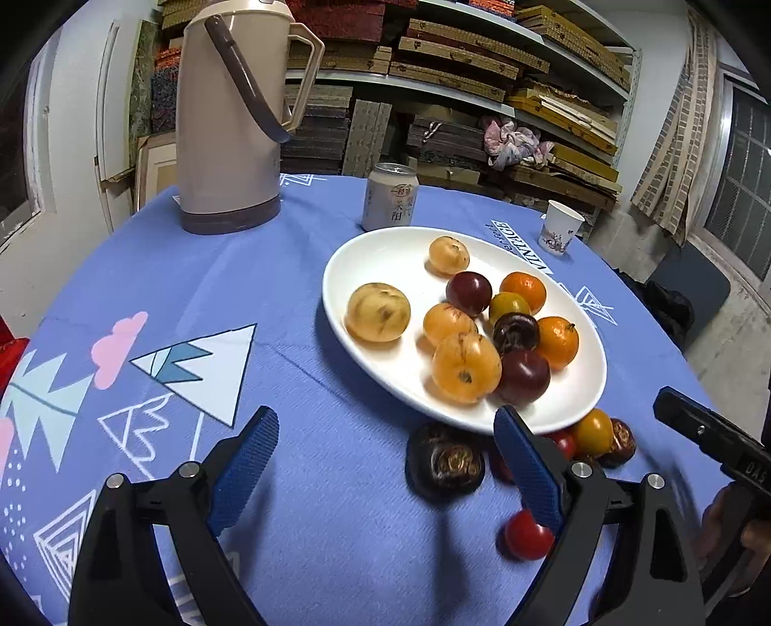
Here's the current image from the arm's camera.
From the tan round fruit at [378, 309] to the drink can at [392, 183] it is 0.205 meters.
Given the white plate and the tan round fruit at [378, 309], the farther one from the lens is the white plate.
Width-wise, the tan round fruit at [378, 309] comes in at 0.042 meters.
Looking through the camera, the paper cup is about 0.413 meters away.
